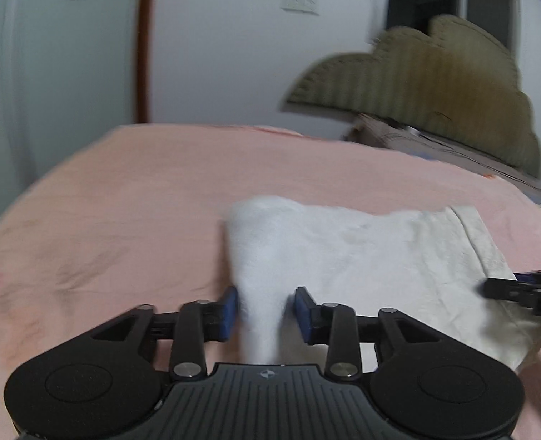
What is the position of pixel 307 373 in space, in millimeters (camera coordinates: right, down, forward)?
(10, 39, 59)

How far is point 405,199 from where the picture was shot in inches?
15.39

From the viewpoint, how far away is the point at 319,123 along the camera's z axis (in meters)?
1.32

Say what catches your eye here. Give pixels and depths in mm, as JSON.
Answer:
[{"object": "white pants", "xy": [370, 262], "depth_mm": 198}]

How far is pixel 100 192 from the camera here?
28.3 centimetres

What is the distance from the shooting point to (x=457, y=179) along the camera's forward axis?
534 mm

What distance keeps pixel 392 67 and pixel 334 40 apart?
0.32m

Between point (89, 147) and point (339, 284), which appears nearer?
point (339, 284)

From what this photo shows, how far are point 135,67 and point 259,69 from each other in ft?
2.12

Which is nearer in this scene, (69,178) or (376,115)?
(69,178)

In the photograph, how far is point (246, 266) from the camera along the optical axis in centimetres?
16.3

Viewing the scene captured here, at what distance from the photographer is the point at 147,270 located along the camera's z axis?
20.2 centimetres

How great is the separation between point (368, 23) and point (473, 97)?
2.405 ft

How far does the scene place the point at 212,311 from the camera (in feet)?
0.34

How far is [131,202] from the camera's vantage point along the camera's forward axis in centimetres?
27.6

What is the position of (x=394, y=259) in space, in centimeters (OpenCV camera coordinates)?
(10.4, 3.3, 20.5)

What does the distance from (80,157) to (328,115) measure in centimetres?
120.0

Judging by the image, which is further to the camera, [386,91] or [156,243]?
[386,91]
